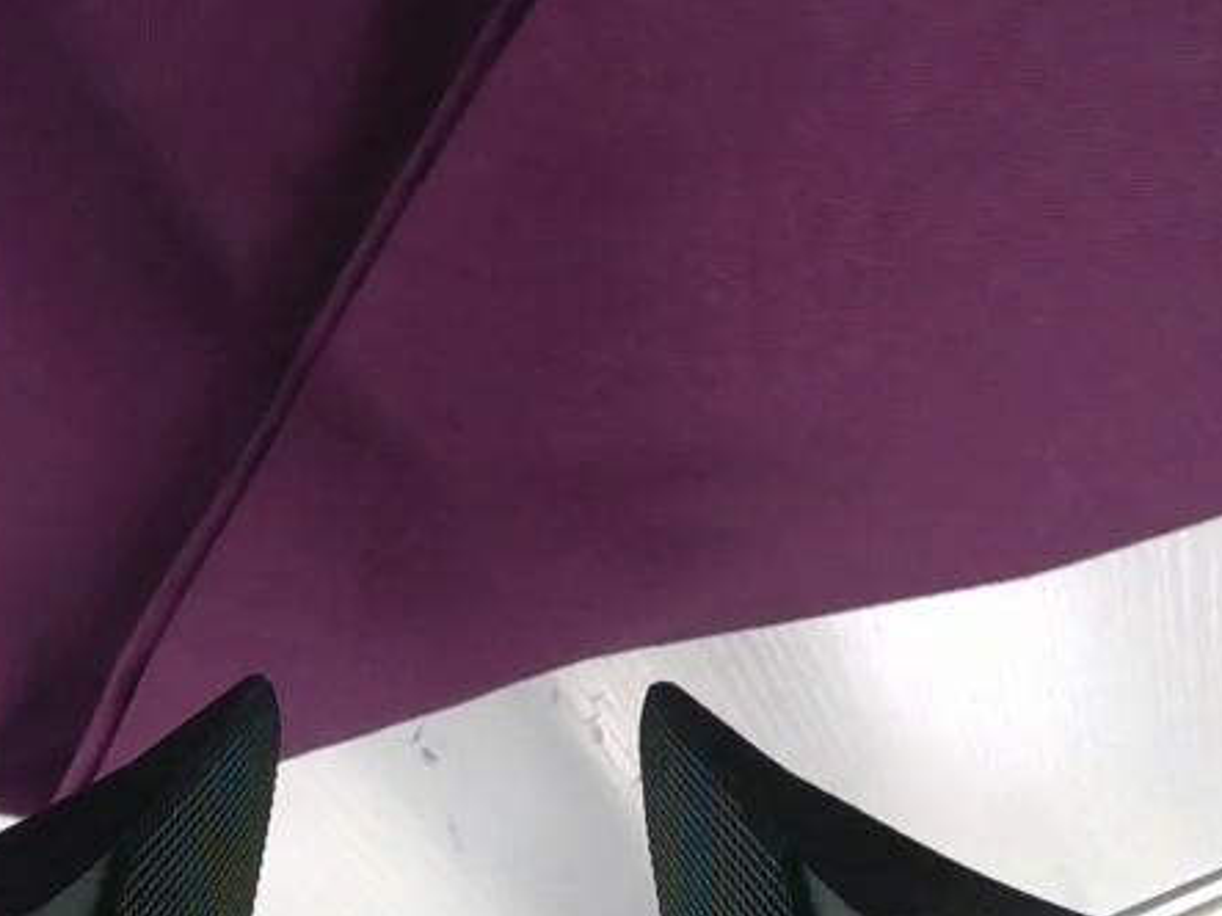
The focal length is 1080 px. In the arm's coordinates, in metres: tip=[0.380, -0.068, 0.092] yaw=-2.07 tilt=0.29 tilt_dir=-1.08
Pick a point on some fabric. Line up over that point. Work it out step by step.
Fabric: at (668, 302)
Going straight down, the gripper lands at: (396, 433)
Error right in the image ≈ 0.053 m
Error up in the image ≈ 0.024 m
Image right, in the arm's axes = (cos(yaw), sin(yaw)) = (cos(-2.07), sin(-2.07)) = (-0.479, -0.878)
Image up, in the arm's axes = (-sin(yaw), cos(yaw)) = (0.878, -0.479)
Move = error right × image right + error up × image up = 0.053 × (-0.479, -0.878) + 0.024 × (0.878, -0.479) = (-0.004, -0.058) m
New position = tip + move = (0.380, -0.068) + (-0.004, -0.058) = (0.376, -0.126) m
Length of the move = √((-0.004)² + (-0.058)²) = 0.058 m
Lined up before the move (within 0.02 m)? 0.058 ≥ 0.02, so no
